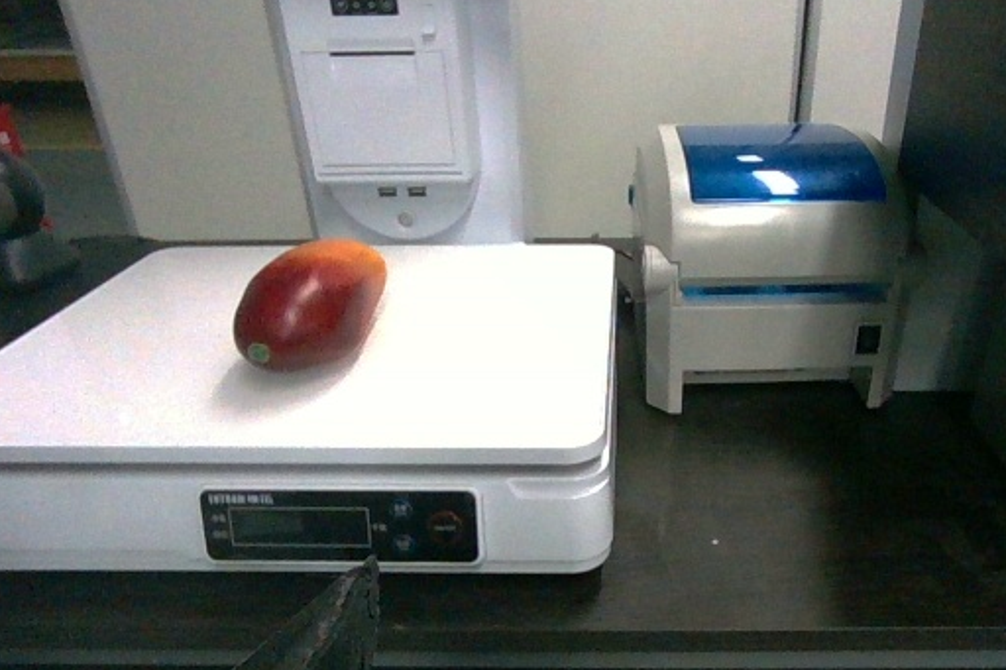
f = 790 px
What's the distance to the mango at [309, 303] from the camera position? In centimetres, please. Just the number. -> 39.3
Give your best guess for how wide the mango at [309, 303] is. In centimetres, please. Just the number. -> 6.9
